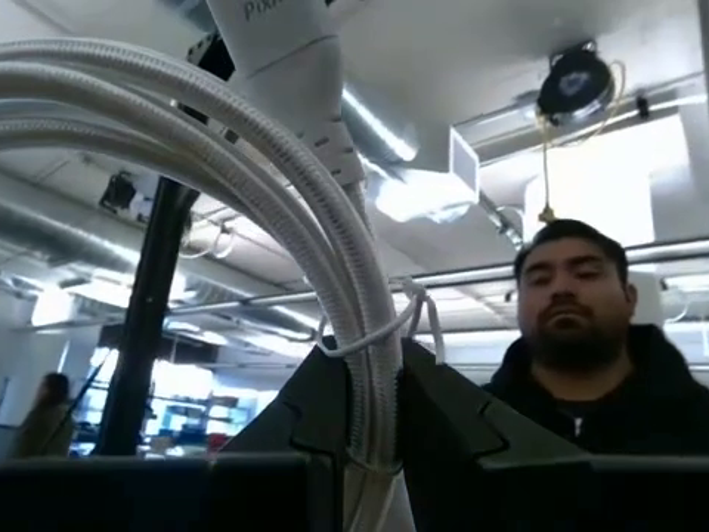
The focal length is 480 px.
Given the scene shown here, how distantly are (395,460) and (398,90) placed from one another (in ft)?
9.546

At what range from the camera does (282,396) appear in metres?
0.075

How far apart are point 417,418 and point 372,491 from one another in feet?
0.071

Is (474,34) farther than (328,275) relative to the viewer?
Yes

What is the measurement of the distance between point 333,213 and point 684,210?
13.708 feet

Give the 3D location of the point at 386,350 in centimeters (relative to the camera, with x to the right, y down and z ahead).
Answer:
(0.6, 1.6, 9.2)

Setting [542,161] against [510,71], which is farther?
[542,161]

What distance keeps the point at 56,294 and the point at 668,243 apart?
214.11 inches

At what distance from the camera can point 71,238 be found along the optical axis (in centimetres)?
415.9

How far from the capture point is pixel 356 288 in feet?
0.302

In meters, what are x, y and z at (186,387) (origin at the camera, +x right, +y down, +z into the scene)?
(-1.789, 1.300, 4.964)

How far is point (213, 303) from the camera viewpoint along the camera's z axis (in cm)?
493.2

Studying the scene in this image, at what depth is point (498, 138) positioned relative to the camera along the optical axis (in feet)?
10.412

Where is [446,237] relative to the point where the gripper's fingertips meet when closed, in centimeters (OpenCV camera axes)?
(81.5, -27.7, 424.7)

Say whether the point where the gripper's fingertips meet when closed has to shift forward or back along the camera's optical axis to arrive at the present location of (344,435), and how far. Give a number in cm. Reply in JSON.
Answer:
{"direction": "back", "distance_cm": 2.9}

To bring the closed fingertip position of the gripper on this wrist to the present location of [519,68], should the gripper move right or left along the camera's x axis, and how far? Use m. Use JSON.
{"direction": "right", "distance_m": 0.879}

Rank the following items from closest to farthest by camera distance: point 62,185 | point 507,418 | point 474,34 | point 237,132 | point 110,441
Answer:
point 507,418 < point 237,132 < point 110,441 < point 474,34 < point 62,185

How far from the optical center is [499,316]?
552.2 cm

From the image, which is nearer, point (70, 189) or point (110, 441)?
point (110, 441)

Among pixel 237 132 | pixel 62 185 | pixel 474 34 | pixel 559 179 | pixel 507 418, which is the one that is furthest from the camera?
pixel 62 185

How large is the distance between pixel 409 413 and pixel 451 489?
19 mm

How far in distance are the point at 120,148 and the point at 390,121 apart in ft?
8.955

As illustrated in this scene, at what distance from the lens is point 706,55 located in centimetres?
168.1

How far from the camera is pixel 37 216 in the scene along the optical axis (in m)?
3.915

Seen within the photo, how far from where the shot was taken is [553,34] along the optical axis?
242.5 cm

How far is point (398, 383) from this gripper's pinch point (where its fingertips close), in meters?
0.018

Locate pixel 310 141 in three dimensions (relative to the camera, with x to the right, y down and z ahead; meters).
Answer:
(-0.010, -0.029, 0.111)
